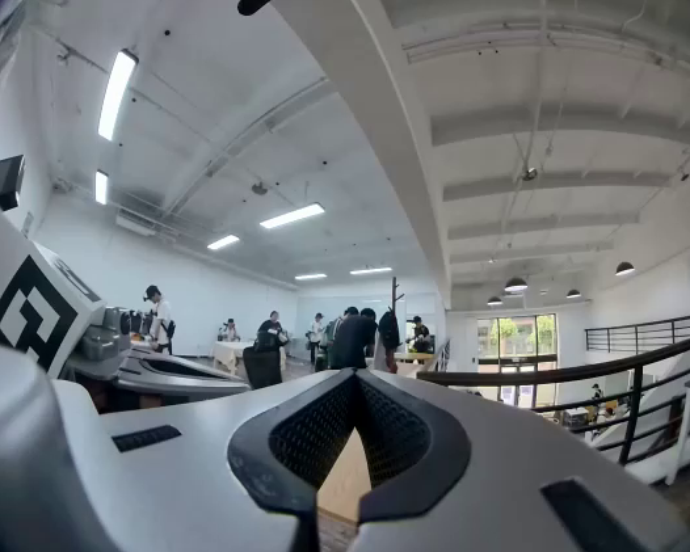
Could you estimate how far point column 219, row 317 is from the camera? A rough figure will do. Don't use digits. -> Four hundred seventy-nine centimetres.
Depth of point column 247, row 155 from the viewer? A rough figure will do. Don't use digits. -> Two hundred forty-four centimetres.
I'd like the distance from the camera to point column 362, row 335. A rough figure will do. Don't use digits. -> One hundred ninety-seven centimetres.
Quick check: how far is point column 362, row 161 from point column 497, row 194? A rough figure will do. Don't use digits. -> Two hundred thirty-seven centimetres.
